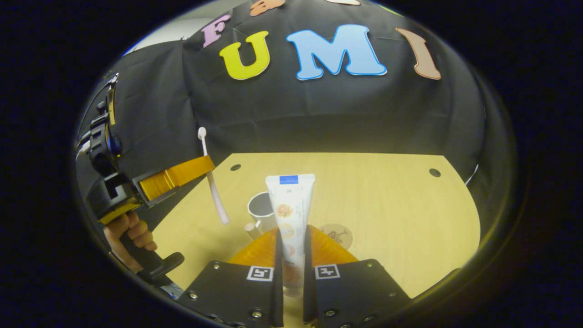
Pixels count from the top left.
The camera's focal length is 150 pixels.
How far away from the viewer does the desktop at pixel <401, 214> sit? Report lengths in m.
0.284
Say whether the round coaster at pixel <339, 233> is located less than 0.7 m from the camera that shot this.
Yes
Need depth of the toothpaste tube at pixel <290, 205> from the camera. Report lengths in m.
0.110
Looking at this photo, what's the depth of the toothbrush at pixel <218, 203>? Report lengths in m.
0.179
